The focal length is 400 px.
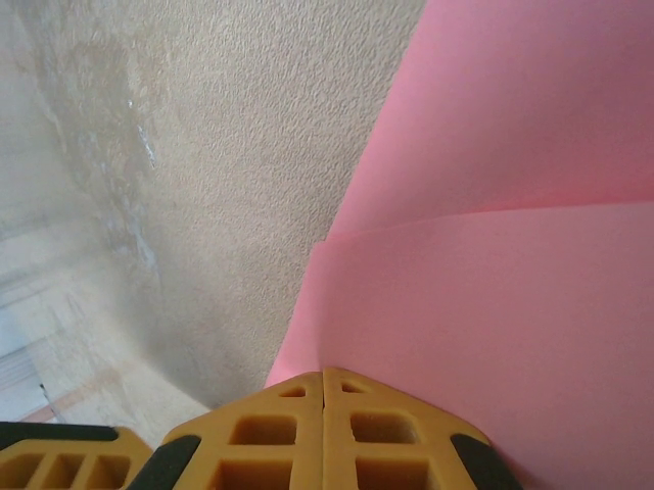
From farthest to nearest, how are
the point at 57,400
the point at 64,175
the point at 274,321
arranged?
the point at 57,400 → the point at 64,175 → the point at 274,321

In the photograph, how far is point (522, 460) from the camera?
0.061m

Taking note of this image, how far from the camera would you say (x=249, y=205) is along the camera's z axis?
90mm

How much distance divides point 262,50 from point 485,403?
0.231 feet

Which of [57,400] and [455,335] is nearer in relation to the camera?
[455,335]

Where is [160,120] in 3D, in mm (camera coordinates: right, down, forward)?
(-42, -31, 102)

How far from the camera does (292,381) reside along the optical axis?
0.083 m

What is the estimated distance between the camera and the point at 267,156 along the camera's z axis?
80 millimetres

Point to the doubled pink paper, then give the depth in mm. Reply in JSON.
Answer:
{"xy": [491, 307], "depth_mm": 58}

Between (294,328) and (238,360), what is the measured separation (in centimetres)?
3.8

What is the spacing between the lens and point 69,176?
0.547ft

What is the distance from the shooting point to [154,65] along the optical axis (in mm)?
96

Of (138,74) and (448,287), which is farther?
(138,74)

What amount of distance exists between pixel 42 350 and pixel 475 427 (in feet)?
1.766

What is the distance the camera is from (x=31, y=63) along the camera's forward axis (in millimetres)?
150

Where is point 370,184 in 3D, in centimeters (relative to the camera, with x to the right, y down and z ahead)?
(0.7, -0.9, 6.5)

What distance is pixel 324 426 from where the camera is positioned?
0.066 m

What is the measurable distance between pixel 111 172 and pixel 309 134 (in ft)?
0.312
